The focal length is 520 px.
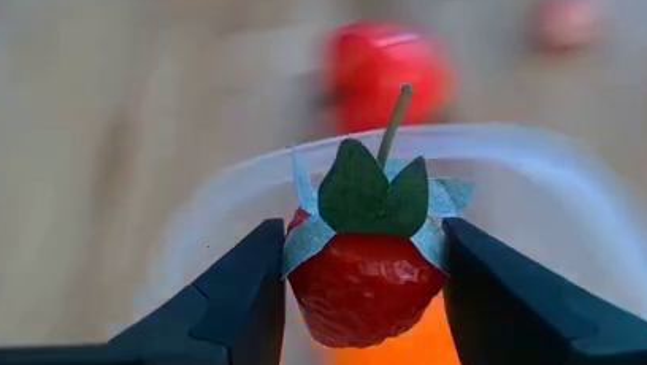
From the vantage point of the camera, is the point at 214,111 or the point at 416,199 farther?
the point at 214,111

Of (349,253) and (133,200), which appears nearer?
(349,253)

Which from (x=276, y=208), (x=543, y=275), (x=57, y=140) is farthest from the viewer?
(x=57, y=140)

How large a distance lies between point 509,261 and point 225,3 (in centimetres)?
29.4

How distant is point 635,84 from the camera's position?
0.883ft

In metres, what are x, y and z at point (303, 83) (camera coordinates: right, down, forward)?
(-0.011, -0.056, 0.288)

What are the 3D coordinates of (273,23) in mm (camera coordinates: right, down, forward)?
(-31, -100, 318)

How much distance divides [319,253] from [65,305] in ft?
0.590

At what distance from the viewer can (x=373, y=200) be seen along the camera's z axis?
9.5 cm

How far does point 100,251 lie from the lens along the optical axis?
240 millimetres

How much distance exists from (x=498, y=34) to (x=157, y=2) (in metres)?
0.220

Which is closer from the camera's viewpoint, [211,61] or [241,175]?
[241,175]

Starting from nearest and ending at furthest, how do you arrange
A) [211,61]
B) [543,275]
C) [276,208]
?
[543,275], [276,208], [211,61]

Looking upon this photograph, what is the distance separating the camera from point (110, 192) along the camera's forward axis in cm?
25.7

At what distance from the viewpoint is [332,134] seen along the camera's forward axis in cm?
26.7

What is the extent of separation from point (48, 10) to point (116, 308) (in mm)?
232

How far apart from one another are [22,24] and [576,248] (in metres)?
0.359

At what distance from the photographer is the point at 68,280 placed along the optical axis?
232 millimetres

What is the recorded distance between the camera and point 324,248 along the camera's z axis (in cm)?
9.1

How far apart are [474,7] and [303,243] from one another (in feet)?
0.873

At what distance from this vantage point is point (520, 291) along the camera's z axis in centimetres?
7.3

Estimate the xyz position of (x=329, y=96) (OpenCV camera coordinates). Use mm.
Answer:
(3, -48, 281)

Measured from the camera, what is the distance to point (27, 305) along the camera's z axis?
0.227 m
